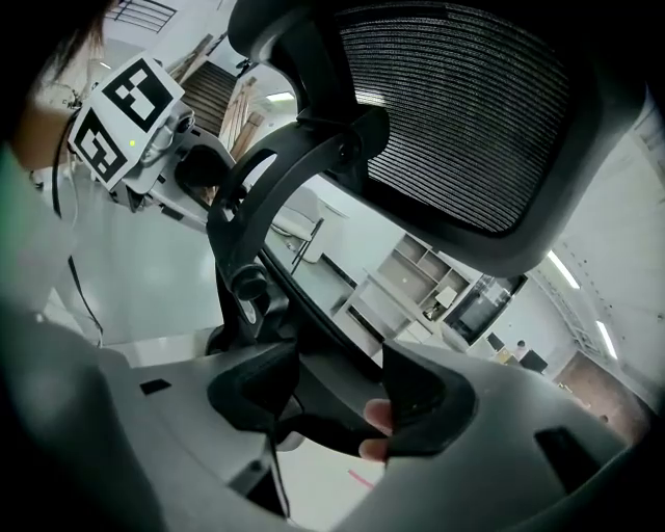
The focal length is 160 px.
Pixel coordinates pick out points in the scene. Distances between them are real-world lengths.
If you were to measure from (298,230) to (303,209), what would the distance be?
0.275 meters

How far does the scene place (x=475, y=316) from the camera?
10.651 ft

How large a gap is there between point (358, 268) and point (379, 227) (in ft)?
1.909

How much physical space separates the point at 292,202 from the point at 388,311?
5.153 ft

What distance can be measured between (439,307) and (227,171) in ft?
5.841

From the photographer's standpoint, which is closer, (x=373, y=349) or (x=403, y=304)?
(x=403, y=304)

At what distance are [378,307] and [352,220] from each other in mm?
1150

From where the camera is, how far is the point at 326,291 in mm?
1800

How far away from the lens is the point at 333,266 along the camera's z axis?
2.252 meters

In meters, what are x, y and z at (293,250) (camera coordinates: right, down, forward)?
(-0.539, -0.186, 1.976)

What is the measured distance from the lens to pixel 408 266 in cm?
169.0

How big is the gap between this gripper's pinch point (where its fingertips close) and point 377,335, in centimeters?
203.5

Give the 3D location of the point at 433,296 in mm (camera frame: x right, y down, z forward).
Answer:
(1041, 332, 1492)

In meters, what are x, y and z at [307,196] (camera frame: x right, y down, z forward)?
(-0.283, -0.684, 1.483)

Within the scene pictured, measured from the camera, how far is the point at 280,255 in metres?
1.725

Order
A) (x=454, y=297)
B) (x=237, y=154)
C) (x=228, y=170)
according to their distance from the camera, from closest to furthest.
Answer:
(x=228, y=170), (x=454, y=297), (x=237, y=154)

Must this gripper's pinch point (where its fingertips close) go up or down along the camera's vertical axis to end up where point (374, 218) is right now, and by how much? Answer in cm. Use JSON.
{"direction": "up", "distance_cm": 63.7}

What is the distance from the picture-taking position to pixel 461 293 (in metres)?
1.355

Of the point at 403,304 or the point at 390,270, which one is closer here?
the point at 403,304

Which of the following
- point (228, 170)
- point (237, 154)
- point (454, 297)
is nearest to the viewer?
point (228, 170)

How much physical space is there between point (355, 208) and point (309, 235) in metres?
0.951

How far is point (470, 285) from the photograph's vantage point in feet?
4.297

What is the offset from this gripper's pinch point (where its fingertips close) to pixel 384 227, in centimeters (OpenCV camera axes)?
(60.4, -51.6, 171.4)

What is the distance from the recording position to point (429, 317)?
1.397 metres

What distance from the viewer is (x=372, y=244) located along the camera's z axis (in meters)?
1.907

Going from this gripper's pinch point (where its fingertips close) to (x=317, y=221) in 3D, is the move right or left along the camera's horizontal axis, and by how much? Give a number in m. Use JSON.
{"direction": "left", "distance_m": 0.168}

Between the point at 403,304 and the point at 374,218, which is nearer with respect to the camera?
the point at 403,304
